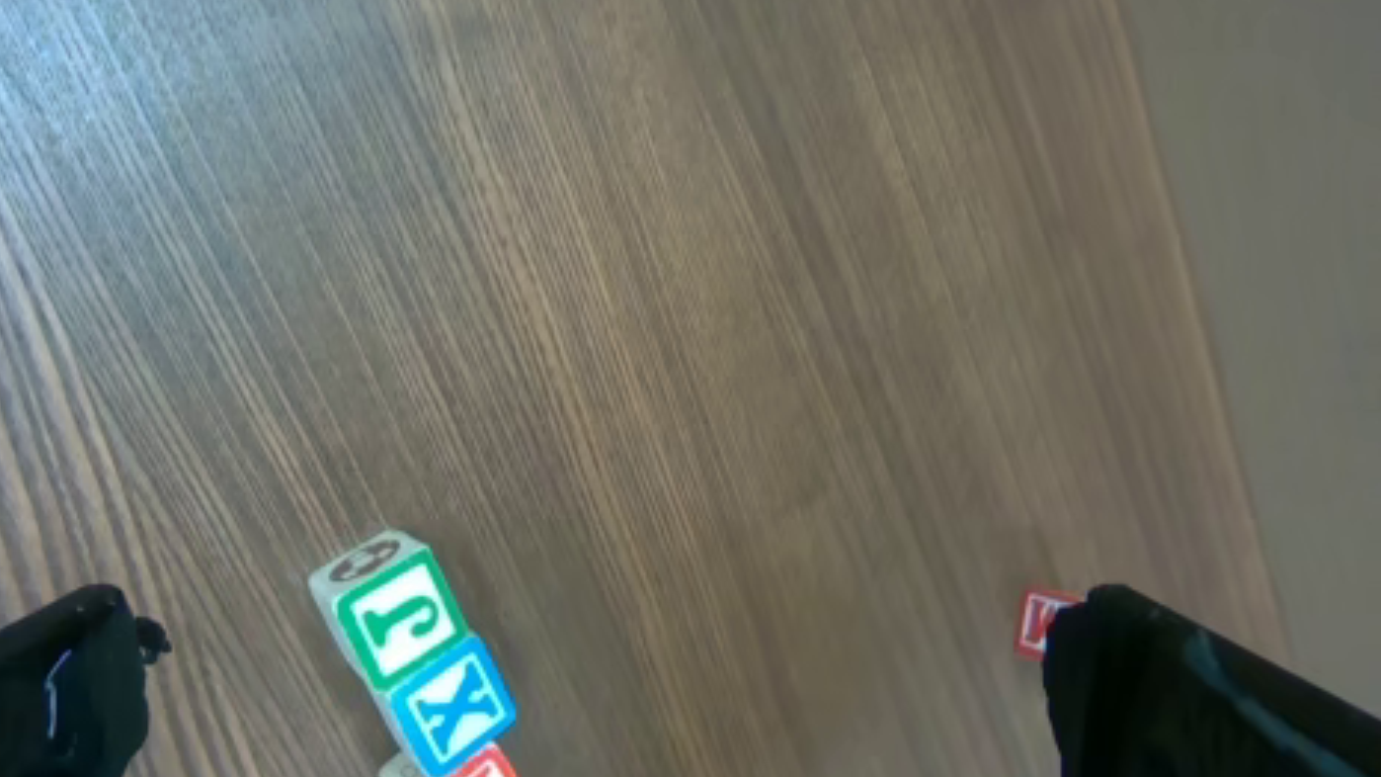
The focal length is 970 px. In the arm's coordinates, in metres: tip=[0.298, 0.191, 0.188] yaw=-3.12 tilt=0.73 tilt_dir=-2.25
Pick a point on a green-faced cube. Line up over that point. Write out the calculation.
Green-faced cube: at (383, 594)
Going straight down, the gripper lands at: (249, 462)
Error right in the image ≈ 0.030 m
Error up in the image ≈ -0.034 m
Image right, in the arm's axes = (cos(yaw), sin(yaw)) = (cos(-3.12), sin(-3.12)) = (-1.000, -0.022)
Image up, in the arm's axes = (-sin(yaw), cos(yaw)) = (0.022, -1.000)
Move = error right * image right + error up * image up = 0.030 * (-1.000, -0.022) + (-0.034) * (0.022, -1.000) = (-0.031, 0.033) m
Target = tip + move = (0.298, 0.191) + (-0.031, 0.033) = (0.267, 0.224) m
Distance to move = sqrt((-0.031)^2 + 0.033^2) = 0.045 m
Already lined up (within 0.02 m)? 0.045 >= 0.02, so no
